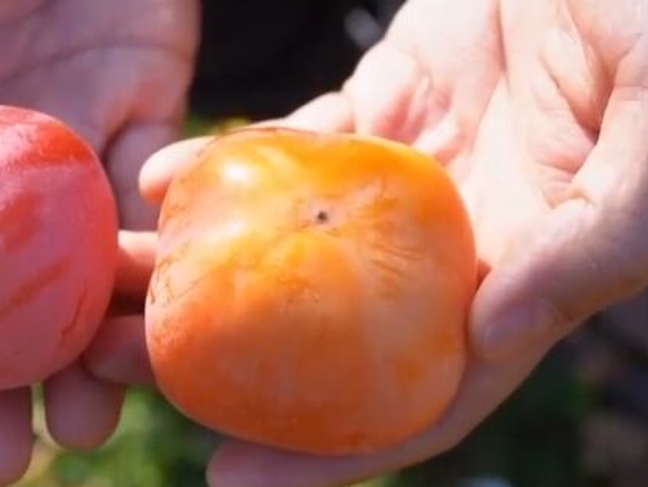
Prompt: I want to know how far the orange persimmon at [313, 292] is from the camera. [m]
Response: The distance from the camera to the orange persimmon at [313, 292] is 0.562 meters.

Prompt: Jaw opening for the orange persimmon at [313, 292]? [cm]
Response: A grasp on the orange persimmon at [313, 292] requires a jaw opening of about 7.5 centimeters.

